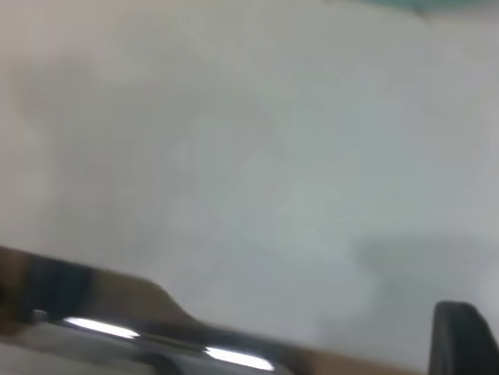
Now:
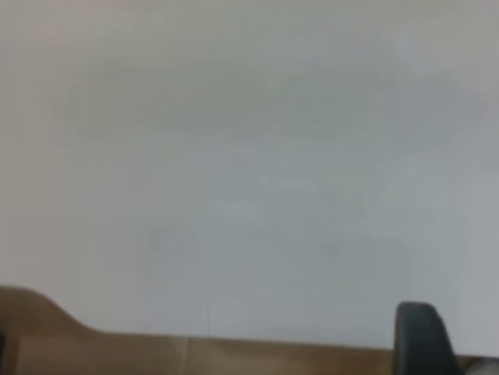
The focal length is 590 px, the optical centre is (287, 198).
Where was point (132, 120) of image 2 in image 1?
[243, 155]
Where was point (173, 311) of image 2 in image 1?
[259, 323]
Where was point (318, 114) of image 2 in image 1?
[405, 170]
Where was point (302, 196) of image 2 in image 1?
[379, 242]
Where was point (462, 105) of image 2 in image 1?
out of view
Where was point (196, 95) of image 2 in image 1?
[299, 139]
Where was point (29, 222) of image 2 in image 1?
[153, 233]
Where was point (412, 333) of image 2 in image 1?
on the gripper
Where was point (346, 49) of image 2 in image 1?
[440, 111]
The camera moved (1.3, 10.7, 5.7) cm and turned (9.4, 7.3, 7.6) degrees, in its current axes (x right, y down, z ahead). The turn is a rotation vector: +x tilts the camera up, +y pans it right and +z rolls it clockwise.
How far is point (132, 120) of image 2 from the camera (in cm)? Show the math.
In image 1: (243, 155)
Lens distortion: small
Without the rotation = (243, 155) rotated by (-9.4, -7.3, -7.6) degrees = (167, 263)
Parallax in y = 263 − 120 = 143 px
Pixels from centre = 263 − 198 = 65 px
Depth = (focal length × move down − pixels from centre × move ahead) ÷ parallax = (590 × 10.7 − 65 × 5.7) ÷ 143 = (6313 − 370.5) ÷ 143 = 5942.5 ÷ 143 = 41.6 cm
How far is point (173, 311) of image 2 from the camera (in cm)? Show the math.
In image 1: (259, 323)
Lens distortion: small
Without the rotation = (259, 323) rotated by (-9.4, -7.3, -7.6) degrees = (204, 439)
Parallax in y = 439 − 311 = 128 px
Pixels from centre = 439 − 198 = 241 px
Depth = (focal length × move down − pixels from centre × move ahead) ÷ parallax = (590 × 10.7 − 241 × 5.7) ÷ 128 = (6313 − 1373.7) ÷ 128 = 4939.3 ÷ 128 = 38.6 cm
